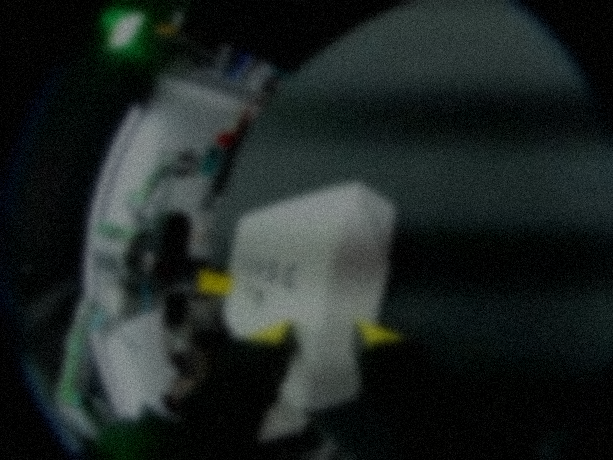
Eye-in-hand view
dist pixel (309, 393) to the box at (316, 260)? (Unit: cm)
Roughly 7.8 centimeters

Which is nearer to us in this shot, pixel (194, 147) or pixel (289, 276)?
Pixel (289, 276)

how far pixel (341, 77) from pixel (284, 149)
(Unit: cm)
Roughly 15.5 centimeters

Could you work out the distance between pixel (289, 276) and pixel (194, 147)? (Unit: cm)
Roughly 340.1 centimeters

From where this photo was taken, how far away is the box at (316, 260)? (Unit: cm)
Roughly 10.9 centimeters

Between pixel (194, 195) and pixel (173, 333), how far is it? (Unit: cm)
Roughly 208.7 centimeters

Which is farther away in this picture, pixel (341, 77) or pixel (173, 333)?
Pixel (173, 333)

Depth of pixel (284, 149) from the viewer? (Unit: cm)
Roughly 30.5 centimeters

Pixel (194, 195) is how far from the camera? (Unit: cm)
Roughly 257.5 centimeters

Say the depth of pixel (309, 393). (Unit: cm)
Roughly 9.1 centimeters

